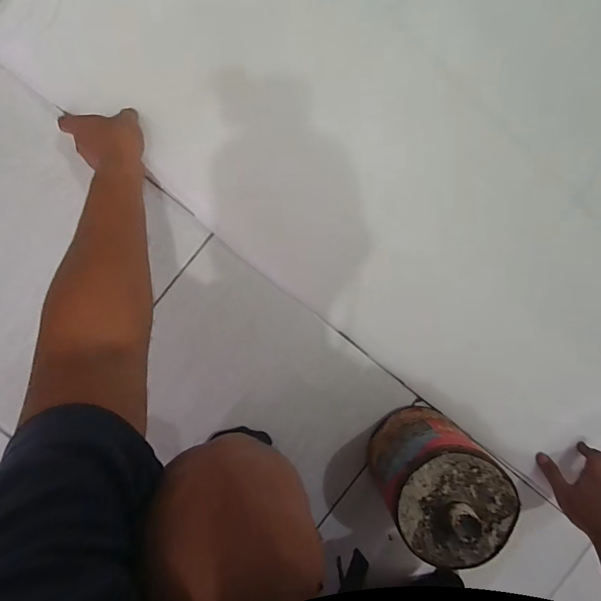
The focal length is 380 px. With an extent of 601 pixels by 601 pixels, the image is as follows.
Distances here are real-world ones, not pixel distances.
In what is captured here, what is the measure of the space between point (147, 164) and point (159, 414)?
344mm

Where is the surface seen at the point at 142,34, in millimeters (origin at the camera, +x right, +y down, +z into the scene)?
(-204, -345, 490)

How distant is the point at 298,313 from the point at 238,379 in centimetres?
13.0

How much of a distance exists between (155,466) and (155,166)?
390mm

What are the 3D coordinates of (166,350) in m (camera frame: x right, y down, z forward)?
(-0.190, 0.071, 0.537)

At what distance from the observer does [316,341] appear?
0.551m

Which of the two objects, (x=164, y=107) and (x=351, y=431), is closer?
(x=164, y=107)

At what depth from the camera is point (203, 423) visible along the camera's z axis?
551 millimetres

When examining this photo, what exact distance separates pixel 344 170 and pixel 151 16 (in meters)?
0.318

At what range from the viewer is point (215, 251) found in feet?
1.747

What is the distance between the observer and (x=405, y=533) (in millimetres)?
444

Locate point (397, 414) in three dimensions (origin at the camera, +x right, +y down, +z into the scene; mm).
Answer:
(144, 170, 564)

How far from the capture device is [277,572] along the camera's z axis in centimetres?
19.7

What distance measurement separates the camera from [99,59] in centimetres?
48.2

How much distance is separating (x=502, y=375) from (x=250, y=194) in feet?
1.914

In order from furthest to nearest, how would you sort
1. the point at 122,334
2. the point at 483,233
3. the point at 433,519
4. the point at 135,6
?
the point at 483,233
the point at 135,6
the point at 433,519
the point at 122,334

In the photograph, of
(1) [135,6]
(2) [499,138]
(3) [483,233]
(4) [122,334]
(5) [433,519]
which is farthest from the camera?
(3) [483,233]

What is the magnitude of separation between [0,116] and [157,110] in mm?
203

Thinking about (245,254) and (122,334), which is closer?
(122,334)

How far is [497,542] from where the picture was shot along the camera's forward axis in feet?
1.468

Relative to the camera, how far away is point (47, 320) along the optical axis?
0.990 ft

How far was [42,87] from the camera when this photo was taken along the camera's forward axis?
48.9 centimetres
